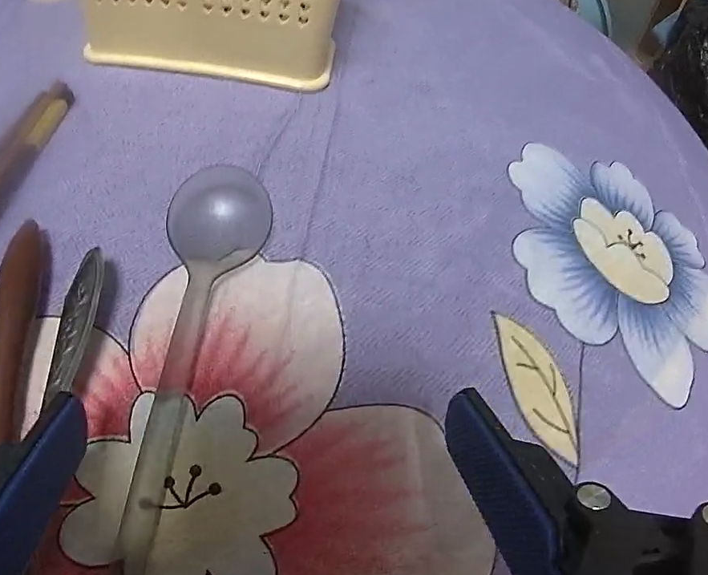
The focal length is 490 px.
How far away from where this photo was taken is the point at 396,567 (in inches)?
4.76

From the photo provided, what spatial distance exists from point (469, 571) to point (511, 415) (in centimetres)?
5.3

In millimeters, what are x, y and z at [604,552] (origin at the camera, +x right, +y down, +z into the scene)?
(41, 41, 61)

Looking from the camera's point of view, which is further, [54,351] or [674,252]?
[674,252]

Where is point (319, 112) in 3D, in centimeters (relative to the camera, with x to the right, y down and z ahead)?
(-1.4, -8.1, 22.0)

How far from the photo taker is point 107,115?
19.1cm

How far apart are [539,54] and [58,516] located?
14.99 inches

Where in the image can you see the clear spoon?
[185, 353]

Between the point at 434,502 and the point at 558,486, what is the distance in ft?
0.205

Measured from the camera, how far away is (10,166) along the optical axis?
15.9 centimetres

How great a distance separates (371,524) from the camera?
127mm

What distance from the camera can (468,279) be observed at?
0.184 metres

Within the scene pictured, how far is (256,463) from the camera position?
5.08 inches

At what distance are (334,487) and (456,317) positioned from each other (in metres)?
0.074

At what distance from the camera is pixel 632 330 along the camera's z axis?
18.9cm

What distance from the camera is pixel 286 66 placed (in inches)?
8.65

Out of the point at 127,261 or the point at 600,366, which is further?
the point at 600,366

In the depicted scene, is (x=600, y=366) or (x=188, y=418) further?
(x=600, y=366)
